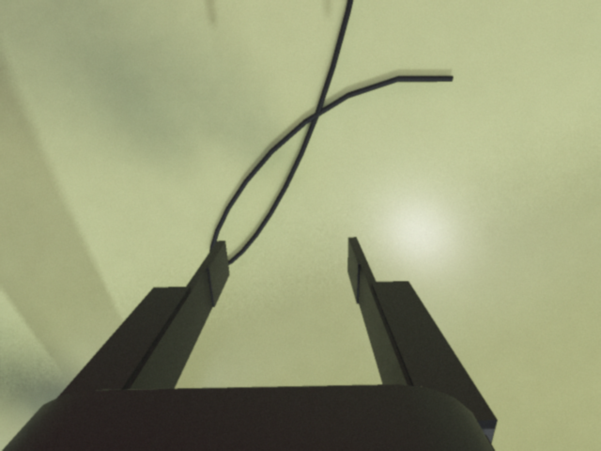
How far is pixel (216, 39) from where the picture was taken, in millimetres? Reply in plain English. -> Relative to the camera, pixel (216, 39) sits at a depth of 201 mm.
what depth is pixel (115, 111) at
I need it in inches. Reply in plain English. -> The camera is separated from pixel (115, 111) by 8.5 in.
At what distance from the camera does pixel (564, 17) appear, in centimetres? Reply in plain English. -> Relative to the camera, pixel (564, 17) sits at a depth of 19.9 cm.
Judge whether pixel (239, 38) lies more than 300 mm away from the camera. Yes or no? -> no
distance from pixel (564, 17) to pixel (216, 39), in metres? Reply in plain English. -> The distance separating pixel (564, 17) and pixel (216, 39) is roughly 0.228 m.
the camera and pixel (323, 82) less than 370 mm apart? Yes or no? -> yes
